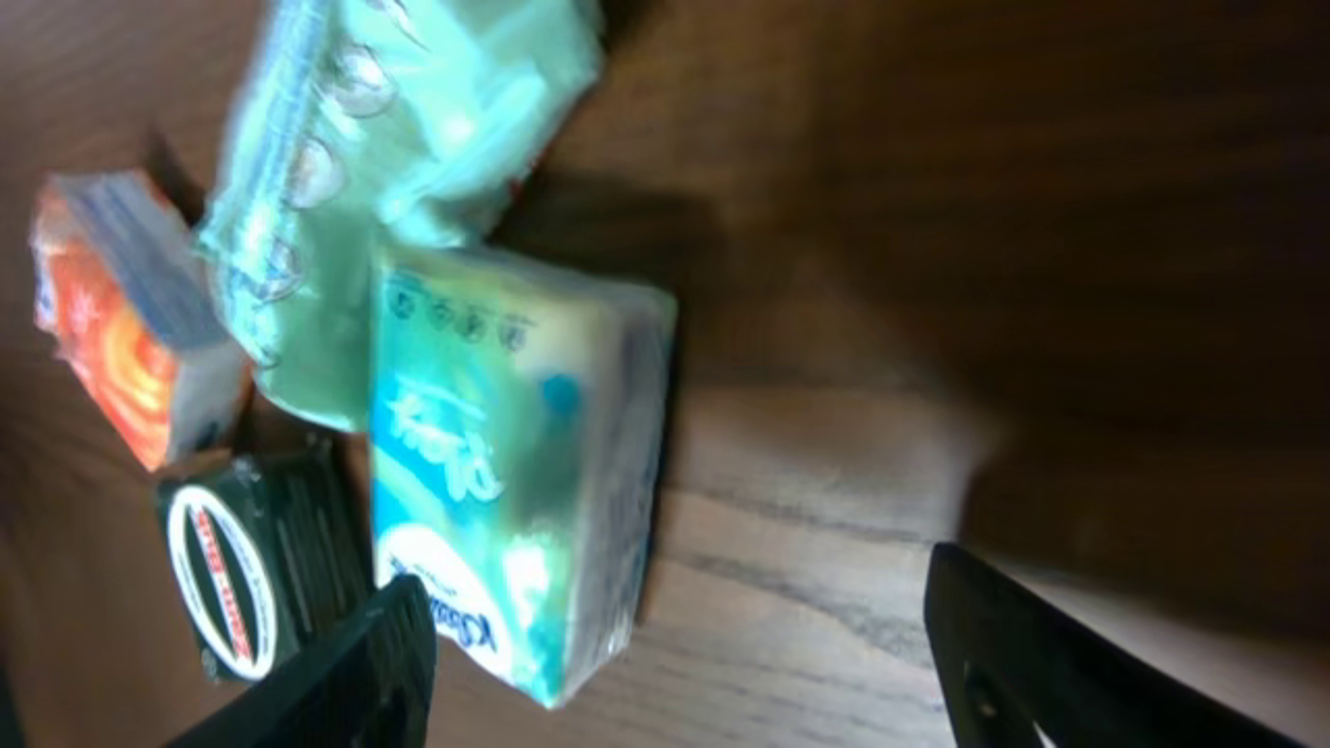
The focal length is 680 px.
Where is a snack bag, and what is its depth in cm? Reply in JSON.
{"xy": [150, 352], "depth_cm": 17.1}
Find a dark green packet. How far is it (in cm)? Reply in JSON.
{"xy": [271, 562], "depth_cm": 16.8}
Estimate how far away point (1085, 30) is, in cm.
8.1
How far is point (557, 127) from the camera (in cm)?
12.3
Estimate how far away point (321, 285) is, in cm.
12.3
